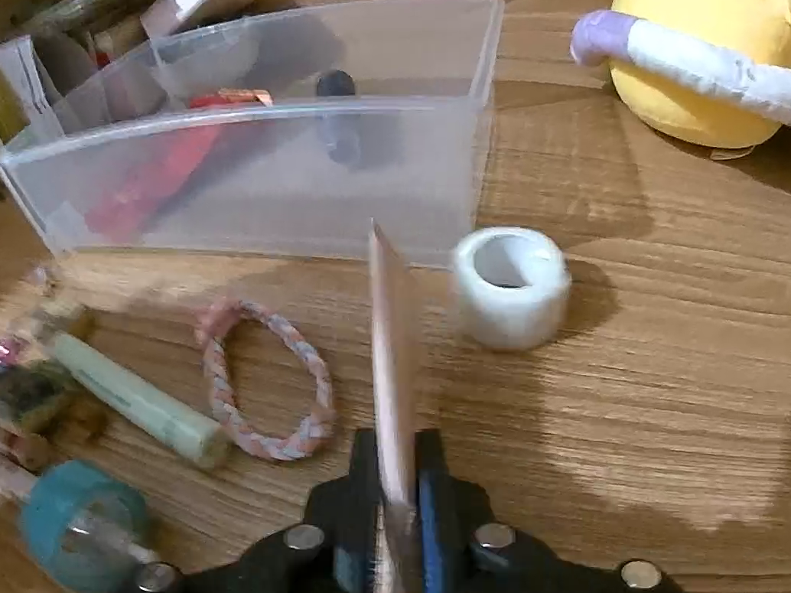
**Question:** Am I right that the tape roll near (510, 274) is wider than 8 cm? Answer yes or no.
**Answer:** No.

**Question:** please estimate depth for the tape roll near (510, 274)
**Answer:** ~17 cm.

